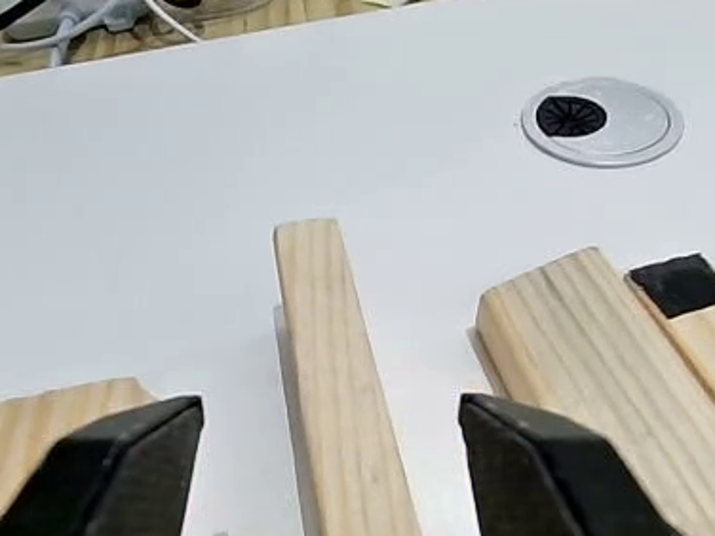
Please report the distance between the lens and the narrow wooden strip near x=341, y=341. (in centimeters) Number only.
14.4

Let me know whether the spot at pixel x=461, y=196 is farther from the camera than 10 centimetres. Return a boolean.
True

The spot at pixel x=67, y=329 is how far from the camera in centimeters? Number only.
18.9

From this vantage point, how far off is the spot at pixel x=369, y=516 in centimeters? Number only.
11.2

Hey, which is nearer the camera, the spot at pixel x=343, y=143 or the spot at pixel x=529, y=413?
spot at pixel x=529, y=413

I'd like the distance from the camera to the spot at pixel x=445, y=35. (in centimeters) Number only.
30.3

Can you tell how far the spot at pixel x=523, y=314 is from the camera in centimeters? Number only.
15.4

